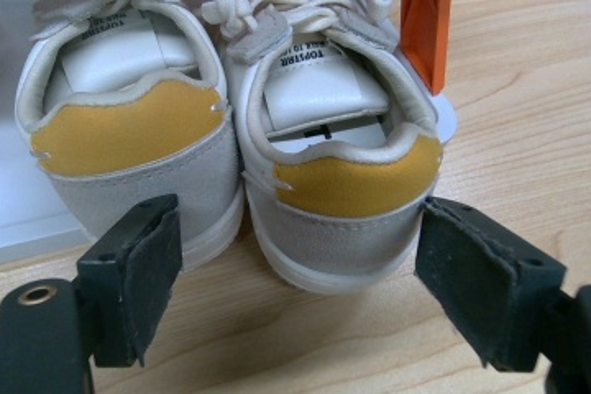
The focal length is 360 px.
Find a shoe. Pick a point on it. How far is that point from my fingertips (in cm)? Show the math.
Where the fingertips would meet: pixel (294, 220), depth ≈ 11.4 cm
Shoe: pixel (122, 109), depth ≈ 7.3 cm
Ahead = object depth - fingertip depth = 7.3 - 11.4 = -4.1 cm
Right of the fingertips ≈ -3.9 cm
Down from the fingertips ≈ -2.6 cm
Straight-line distance = √(ahead² + right² + down²) = √((-4.1)² + (-3.9)² + (-2.6)²) = 6.2 cm
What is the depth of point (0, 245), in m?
0.14
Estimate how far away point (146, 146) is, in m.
0.08
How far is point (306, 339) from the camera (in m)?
0.14
